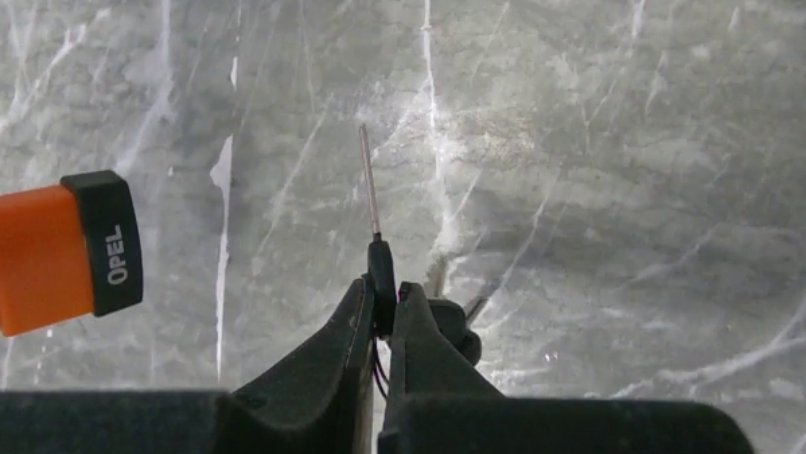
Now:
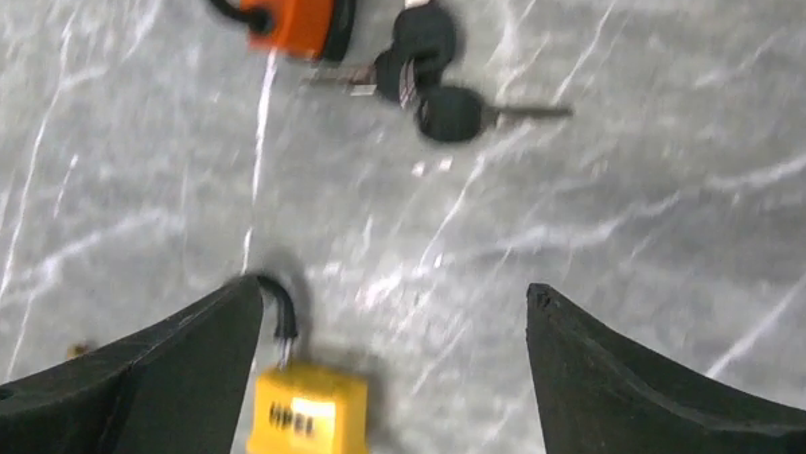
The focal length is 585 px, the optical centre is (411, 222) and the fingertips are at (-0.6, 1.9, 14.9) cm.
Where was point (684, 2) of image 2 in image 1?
[617, 195]
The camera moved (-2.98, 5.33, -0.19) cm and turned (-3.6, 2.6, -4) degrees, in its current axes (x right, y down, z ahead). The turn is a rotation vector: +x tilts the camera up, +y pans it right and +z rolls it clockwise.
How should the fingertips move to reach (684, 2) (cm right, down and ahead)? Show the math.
Same point in image 1: (617, 195)
Lens distortion: small
Corrected for the turn = (617, 195) rotated by (3.6, -2.6, 4) degrees = (591, 172)
Parallax in y = 172 - 2 = 170 px
Pixels from centre = 172 - 222 = -50 px
Depth = (focal length * move down - pixels from centre * move ahead) / parallax = (585 * 5.33 - (-50) * (-0.19)) / 170 = (3118.05 - 9.5) / 170 = 3108.55 / 170 = 18.3 cm
Right of the camera = (x - centre x) * depth / focal length = (684 - 411) * 18.3 / 585 = 8.5 cm
Down from the camera = (y - centre y) * depth / focal length = (2 - 222) * 18.3 / 585 = -6.9 cm
Offset = (right, down, depth) - fingertips = (8.5, -6.9, 18.3) - (-0.6, 1.9, 14.9) = (9.1, -8.8, 3.4) cm
Between the fingers? no
